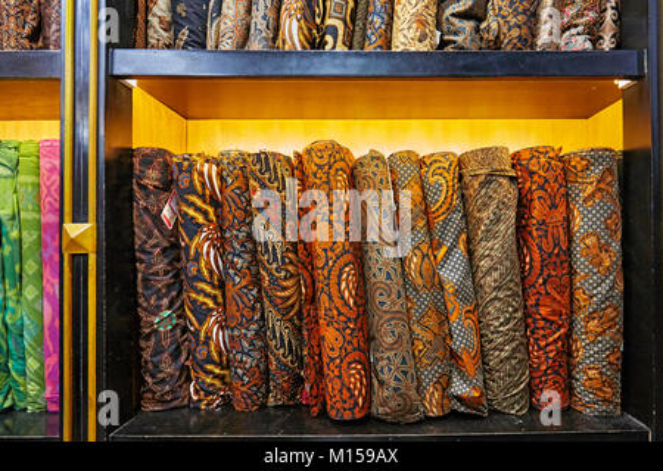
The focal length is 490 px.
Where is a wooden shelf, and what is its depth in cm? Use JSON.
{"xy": [367, 426], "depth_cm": 99.7}
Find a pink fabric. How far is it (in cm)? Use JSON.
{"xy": [52, 267], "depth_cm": 103.4}
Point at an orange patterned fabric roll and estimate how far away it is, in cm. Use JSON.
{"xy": [339, 286], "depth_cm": 98.3}
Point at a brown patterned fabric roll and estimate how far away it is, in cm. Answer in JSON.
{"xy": [386, 300], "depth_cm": 98.7}
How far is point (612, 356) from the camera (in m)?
1.027
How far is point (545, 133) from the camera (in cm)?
134.6
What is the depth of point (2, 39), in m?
1.047
